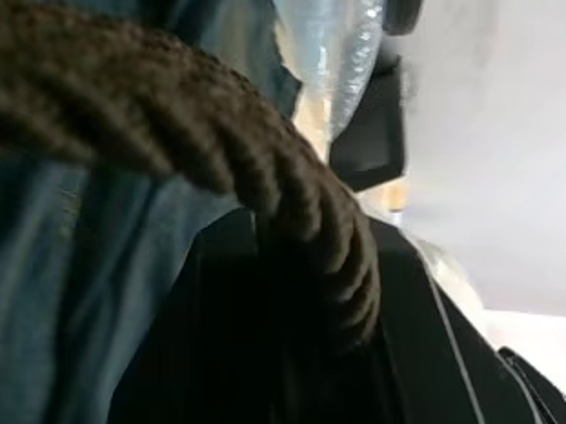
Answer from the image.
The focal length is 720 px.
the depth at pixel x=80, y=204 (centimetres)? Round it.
25 centimeters
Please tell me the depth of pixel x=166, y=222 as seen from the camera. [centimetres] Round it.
29 centimeters
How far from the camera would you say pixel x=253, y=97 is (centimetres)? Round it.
6 centimeters
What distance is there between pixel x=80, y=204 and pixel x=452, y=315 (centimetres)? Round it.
20 centimeters
